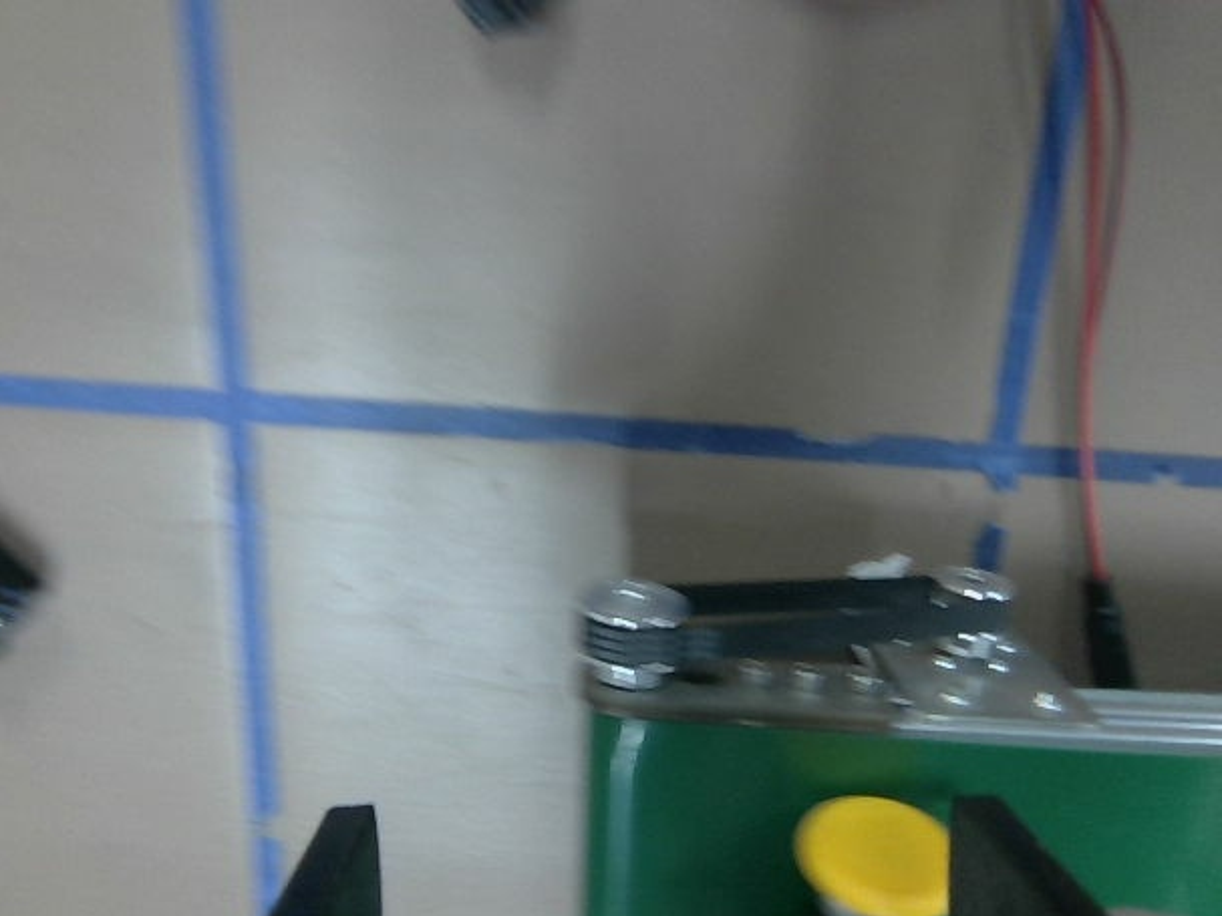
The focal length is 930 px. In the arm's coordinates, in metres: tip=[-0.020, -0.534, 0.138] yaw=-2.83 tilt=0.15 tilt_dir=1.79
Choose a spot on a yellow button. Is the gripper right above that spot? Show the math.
Yellow button: at (870, 854)
Going straight down, the gripper lands at: (638, 636)
Offset right in the picture ≈ 0.058 m
Offset up in the picture ≈ -0.054 m
Picture right, in the arm's axes = (cos(yaw), sin(yaw)) = (cos(-2.83), sin(-2.83)) = (-0.952, -0.307)
Picture up, in the arm's axes = (-sin(yaw), cos(yaw)) = (0.307, -0.952)
Move = offset right * picture right + offset up * picture up = 0.058 * (-0.952, -0.307) + (-0.054) * (0.307, -0.952) = (-0.072, 0.034) m
New position = tip + move = (-0.020, -0.534) + (-0.072, 0.034) = (-0.092, -0.500) m
Length of the move = sqrt((-0.072)^2 + 0.034^2) = 0.080 m
Lined up (within 0.02 m)? 0.080 >= 0.02, so no
